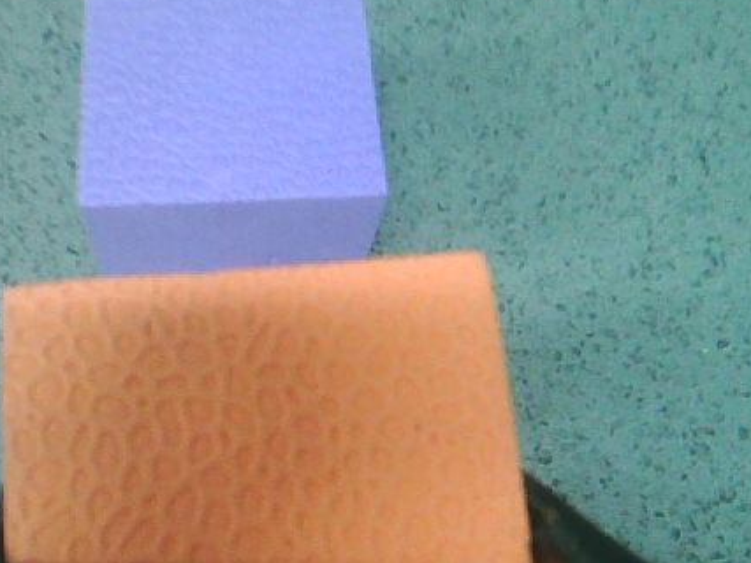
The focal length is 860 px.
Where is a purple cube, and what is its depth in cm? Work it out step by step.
Location: (233, 155)
Endpoints: (82, 123), (376, 113)
Size in the image = √((376 − 82)² + (123 − 113)²) = 294 px
Physical size ≈ 5.8 cm
Depth = focal length × physical size ÷ size in the image = 860 × 5.8 ÷ 294 = 17.0 cm
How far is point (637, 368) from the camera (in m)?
0.216
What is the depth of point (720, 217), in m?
0.234
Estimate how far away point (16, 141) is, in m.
0.237
